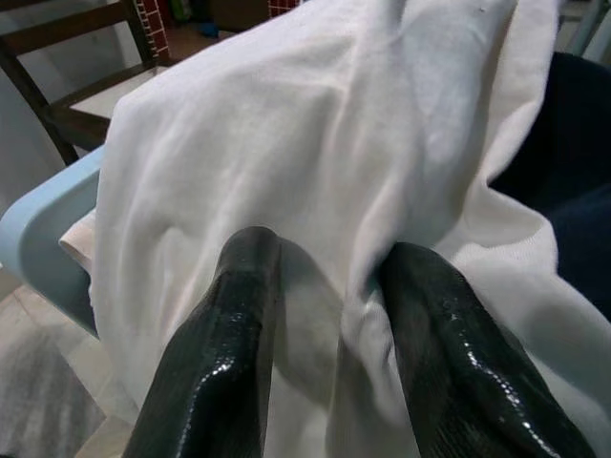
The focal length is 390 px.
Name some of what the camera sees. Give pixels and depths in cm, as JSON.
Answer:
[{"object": "white garment", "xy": [315, 171], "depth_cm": 10.4}]

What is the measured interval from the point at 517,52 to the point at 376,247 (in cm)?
7.7

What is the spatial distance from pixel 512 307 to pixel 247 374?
66 mm

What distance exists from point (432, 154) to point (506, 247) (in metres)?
0.03

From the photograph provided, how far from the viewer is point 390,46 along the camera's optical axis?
0.340 ft

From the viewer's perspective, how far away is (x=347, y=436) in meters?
0.10

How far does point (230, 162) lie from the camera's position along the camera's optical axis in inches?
4.43

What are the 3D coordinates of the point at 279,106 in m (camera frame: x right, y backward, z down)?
(-0.008, -0.107, -0.034)

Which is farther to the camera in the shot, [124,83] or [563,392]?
[124,83]

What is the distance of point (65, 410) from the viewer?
81.5 centimetres

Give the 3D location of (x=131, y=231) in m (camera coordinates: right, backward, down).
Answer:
(-0.061, -0.133, 0.001)

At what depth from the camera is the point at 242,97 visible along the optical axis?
0.11 metres

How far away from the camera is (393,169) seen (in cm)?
9.8

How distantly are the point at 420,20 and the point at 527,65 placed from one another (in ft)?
0.12

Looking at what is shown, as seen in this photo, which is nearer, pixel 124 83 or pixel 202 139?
pixel 202 139

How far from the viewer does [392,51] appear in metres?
0.10

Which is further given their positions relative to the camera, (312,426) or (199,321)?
(312,426)

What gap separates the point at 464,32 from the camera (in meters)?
0.11
